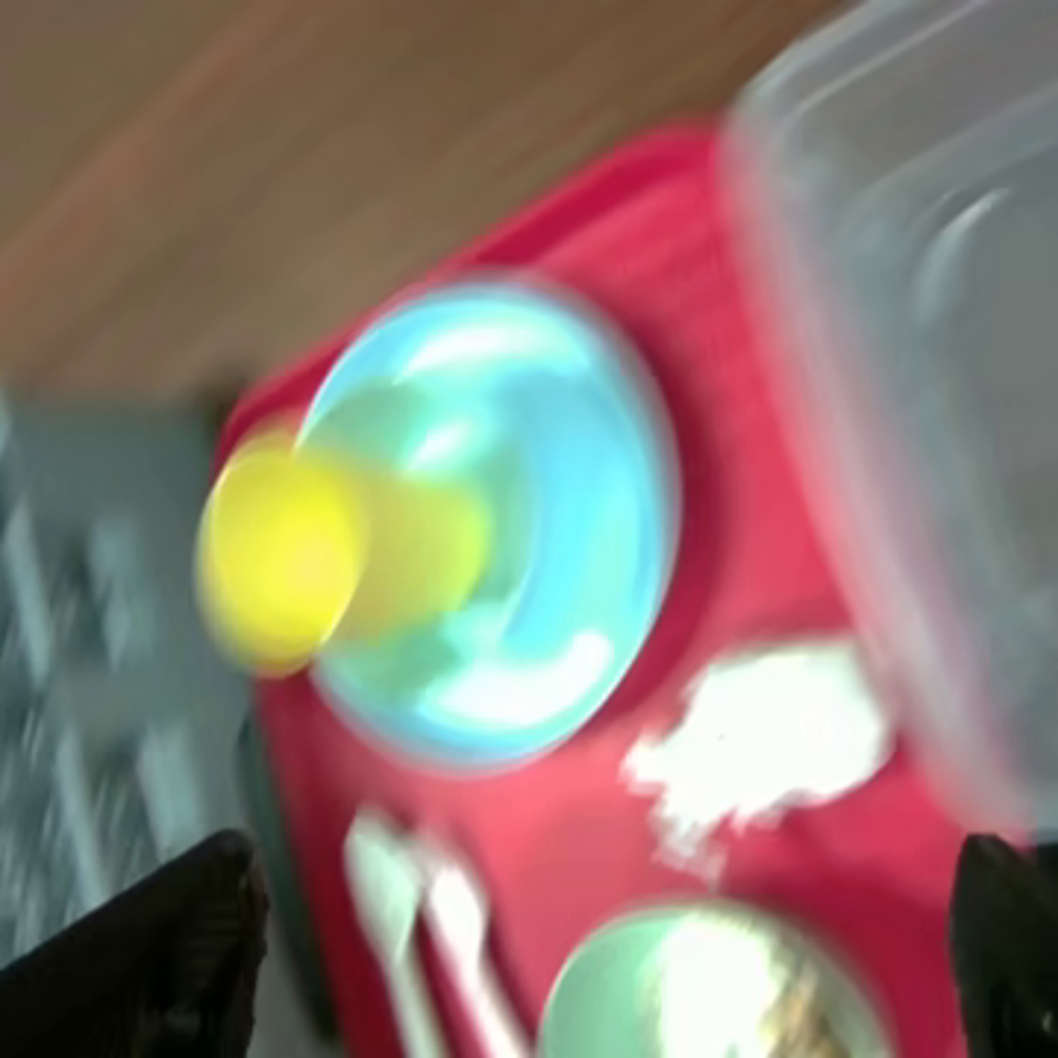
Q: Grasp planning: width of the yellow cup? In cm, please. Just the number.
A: 9.4
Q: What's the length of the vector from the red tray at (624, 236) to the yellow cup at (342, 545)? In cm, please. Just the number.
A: 15.6
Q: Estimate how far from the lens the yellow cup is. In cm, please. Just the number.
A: 31.0
